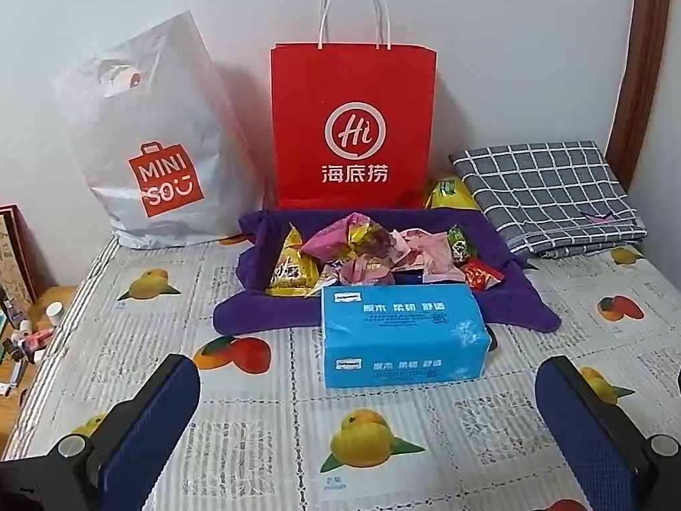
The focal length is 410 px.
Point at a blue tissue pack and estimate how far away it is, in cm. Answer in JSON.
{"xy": [401, 343], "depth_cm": 35.2}
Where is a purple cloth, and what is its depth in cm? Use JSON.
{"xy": [255, 312], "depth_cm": 42.1}
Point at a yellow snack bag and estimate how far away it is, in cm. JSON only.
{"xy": [447, 194], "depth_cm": 64.9}
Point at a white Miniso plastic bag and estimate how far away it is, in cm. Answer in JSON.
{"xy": [154, 152], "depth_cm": 48.2}
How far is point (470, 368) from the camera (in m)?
0.375
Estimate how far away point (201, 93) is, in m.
0.456
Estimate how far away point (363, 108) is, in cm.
53.9
